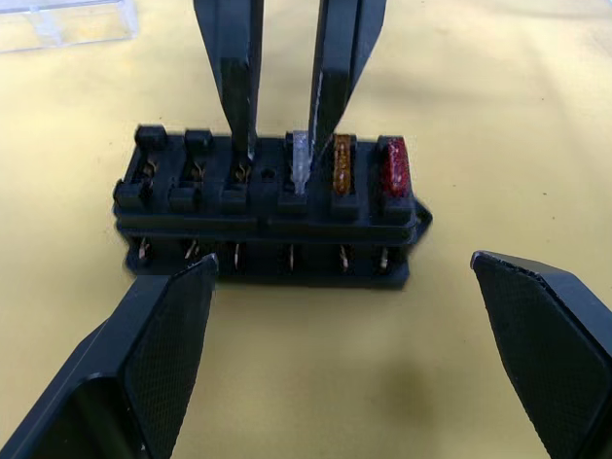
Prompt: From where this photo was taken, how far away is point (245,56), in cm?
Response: 10.3 cm.

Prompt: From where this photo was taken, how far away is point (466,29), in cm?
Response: 22.6 cm.

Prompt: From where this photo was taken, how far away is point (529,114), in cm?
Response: 18.0 cm.

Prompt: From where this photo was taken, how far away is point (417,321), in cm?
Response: 12.3 cm.

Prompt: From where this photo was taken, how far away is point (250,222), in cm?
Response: 11.4 cm.

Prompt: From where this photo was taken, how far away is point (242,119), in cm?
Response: 11.7 cm.

